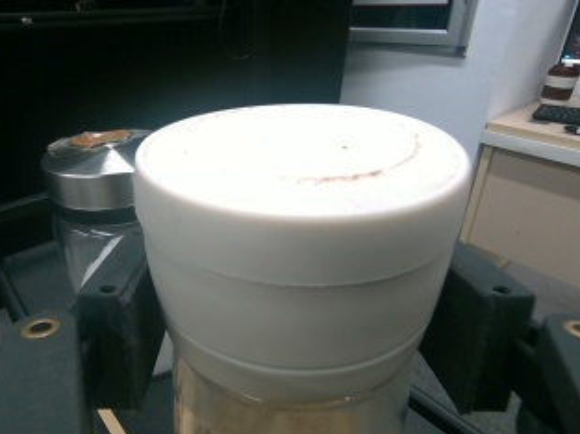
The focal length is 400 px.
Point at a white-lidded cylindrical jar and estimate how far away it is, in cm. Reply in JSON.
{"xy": [301, 199], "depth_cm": 5.8}
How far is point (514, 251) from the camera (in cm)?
126.6
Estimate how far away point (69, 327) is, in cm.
6.9
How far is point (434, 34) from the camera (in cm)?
120.8
